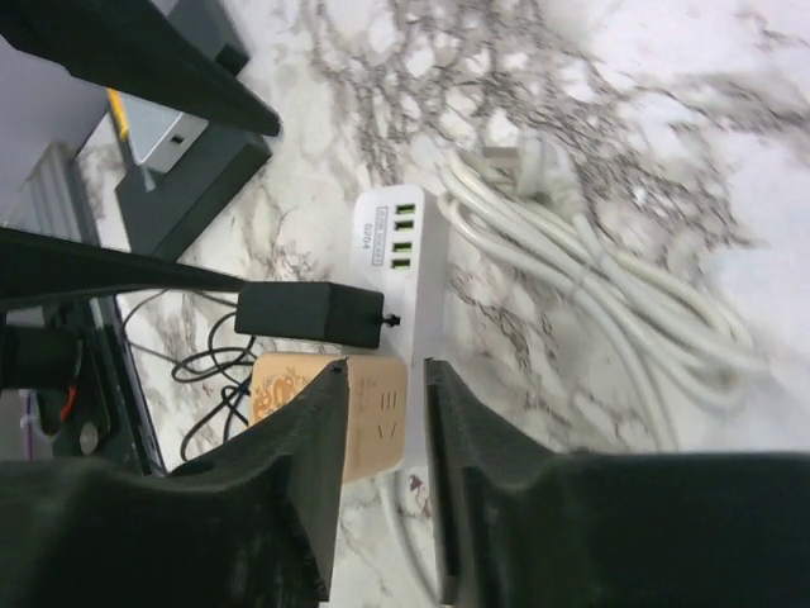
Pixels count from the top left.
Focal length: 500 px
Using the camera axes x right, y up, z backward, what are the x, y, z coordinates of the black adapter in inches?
(-1.5, -0.1, -9.6)
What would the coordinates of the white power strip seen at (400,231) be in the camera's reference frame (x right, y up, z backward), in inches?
(-0.2, 1.7, -11.0)
